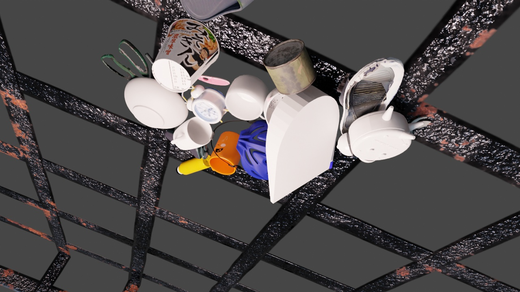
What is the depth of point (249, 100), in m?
0.844
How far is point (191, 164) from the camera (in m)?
1.164
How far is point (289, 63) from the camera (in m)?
0.723
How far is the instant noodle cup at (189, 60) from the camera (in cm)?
80.3
